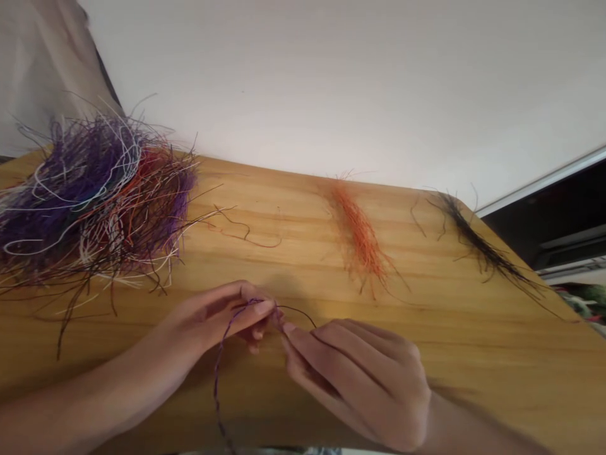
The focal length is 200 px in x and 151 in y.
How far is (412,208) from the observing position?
1.416 ft

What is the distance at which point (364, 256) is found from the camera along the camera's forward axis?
306mm

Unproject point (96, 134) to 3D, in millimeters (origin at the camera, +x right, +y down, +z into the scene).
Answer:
(-287, -173, 239)

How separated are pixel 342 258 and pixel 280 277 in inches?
3.98

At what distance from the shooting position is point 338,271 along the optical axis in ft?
0.899

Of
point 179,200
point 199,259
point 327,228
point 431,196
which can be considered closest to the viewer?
point 199,259

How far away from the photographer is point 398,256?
327mm

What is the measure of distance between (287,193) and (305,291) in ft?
0.750

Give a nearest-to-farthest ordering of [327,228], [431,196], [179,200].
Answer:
[179,200] < [327,228] < [431,196]

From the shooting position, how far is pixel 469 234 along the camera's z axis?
40.7 cm

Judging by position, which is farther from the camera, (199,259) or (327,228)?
(327,228)

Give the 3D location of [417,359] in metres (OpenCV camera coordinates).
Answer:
(0.068, 0.106, 0.131)

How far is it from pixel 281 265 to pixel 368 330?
137 mm

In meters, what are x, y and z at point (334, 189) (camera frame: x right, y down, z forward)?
(0.063, -0.104, 0.423)

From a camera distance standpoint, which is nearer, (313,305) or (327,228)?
(313,305)

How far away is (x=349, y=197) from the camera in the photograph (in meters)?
0.410

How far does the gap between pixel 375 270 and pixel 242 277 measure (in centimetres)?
18.0

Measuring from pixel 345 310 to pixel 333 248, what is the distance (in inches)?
4.22

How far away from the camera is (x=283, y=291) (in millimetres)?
229

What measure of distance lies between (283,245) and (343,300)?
0.115 metres

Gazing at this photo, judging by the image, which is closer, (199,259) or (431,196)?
(199,259)

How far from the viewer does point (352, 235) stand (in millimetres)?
331

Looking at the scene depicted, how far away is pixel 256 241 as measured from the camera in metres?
0.270
